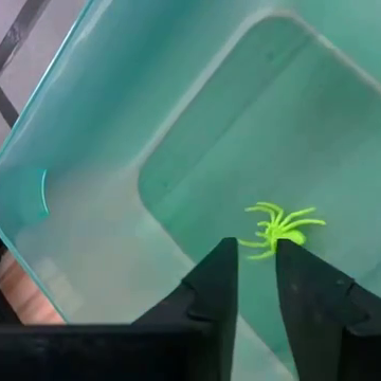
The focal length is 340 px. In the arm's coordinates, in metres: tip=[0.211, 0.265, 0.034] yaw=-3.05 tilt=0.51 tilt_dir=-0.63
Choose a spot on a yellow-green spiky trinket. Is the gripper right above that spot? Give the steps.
Yellow-green spiky trinket: at (282, 224)
Spot straight below the gripper: (283, 238)
Offset right in the picture ≈ -0.001 m
Offset up in the picture ≈ 0.005 m
Picture right, in the arm's axes = (cos(yaw), sin(yaw)) = (cos(-3.05), sin(-3.05)) = (-0.996, -0.091)
Picture up, in the arm's axes = (-sin(yaw), cos(yaw)) = (0.091, -0.996)
Move = offset right * picture right + offset up * picture up = -0.001 * (-0.996, -0.091) + 0.005 * (0.091, -0.996) = (0.001, -0.005) m
Goal = tip + move = (0.211, 0.265) + (0.001, -0.005) = (0.212, 0.260) m
Distance to move = sqrt(0.001^2 + (-0.005)^2) = 0.005 m
Lined up (within 0.02 m)? 0.005 < 0.02, so yes
